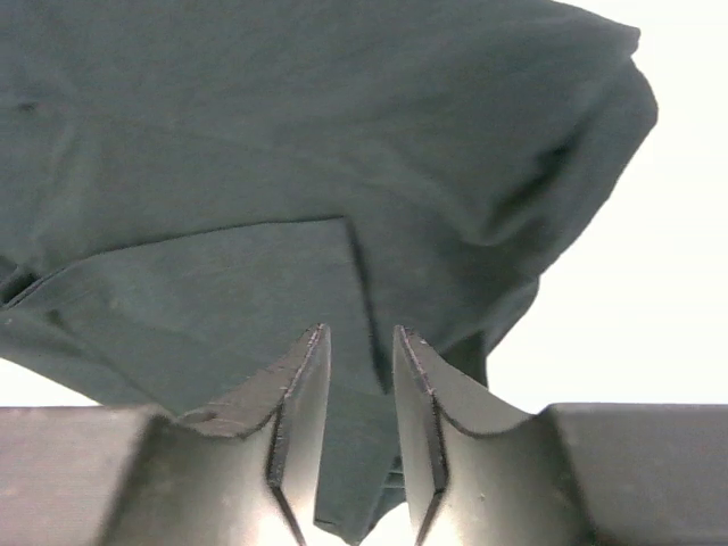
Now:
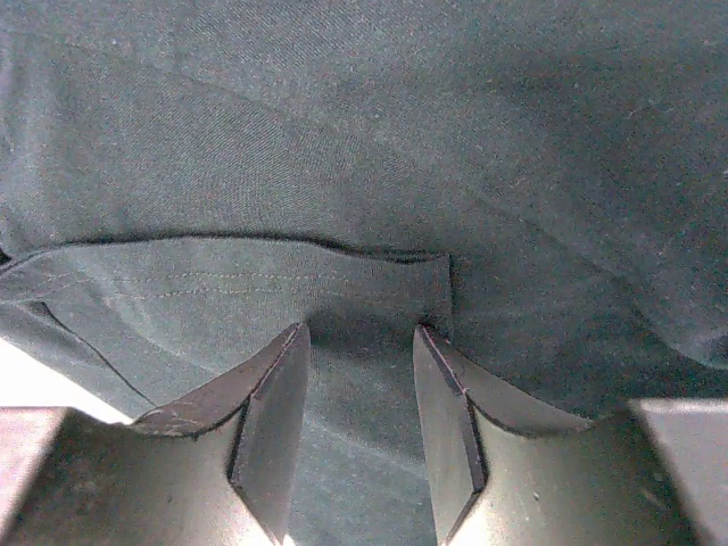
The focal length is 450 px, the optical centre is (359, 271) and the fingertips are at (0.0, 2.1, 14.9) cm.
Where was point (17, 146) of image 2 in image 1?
[62, 190]
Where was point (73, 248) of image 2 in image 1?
[99, 256]
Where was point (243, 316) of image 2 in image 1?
[225, 289]
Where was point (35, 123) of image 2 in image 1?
[80, 172]
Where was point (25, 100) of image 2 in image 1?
[76, 159]
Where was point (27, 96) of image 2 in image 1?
[78, 156]
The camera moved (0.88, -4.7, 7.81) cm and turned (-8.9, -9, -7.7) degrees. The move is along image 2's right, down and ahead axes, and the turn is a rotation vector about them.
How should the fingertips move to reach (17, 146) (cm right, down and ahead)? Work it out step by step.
Same point in image 1: (62, 190)
Lens distortion: small
Without the rotation = (62, 190) rotated by (8.9, 9, 7.7) degrees = (161, 92)
Parallax in x = 161 - 17 = 144 px
Pixels from centre = 161 - 359 = -198 px
Depth = (focal length × move right - pixels from centre × move ahead) / parallax = (450 × 0.88 - (-198) × 7.81) / 144 = (396 - (-1546.38)) / 144 = 1942.38 / 144 = 13.5 cm
Right of the camera = (x - centre x) × depth / focal length = (17 - 359) × 13.5 / 450 = -10.3 cm
Down from the camera = (y - centre y) × depth / focal length = (146 - 271) × 13.5 / 450 = -3.8 cm
Offset = (right, down, depth) - fingertips = (-10.3, -3.8, 13.5) - (0.0, 2.1, 14.9) = (-10.3, -5.9, -1.4) cm
Would closing now pinch that exact spot? no
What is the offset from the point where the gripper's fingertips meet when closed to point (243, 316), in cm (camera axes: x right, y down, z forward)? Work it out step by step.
Same point in image 1: (225, 289)
Lens distortion: small
Without the rotation = (225, 289) rotated by (8.9, 9, 7.7) degrees = (302, 206)
Parallax in y = 206 - 316 = -110 px
Pixels from centre = 206 - 271 = -65 px
Depth = (focal length × move down - pixels from centre × move ahead) / parallax = (450 × (-4.7) - (-65) × 7.81) / (-110) = (-2115 - (-507.65)) / (-110) = -1607.35 / (-110) = 14.6 cm
Right of the camera = (x - centre x) × depth / focal length = (243 - 359) × 14.6 / 450 = -3.8 cm
Down from the camera = (y - centre y) × depth / focal length = (316 - 271) × 14.6 / 450 = 1.5 cm
Offset = (right, down, depth) - fingertips = (-3.8, 1.5, 14.6) - (0.0, 2.1, 14.9) = (-3.8, -0.6, -0.3) cm
Would closing now pinch that exact spot? maybe
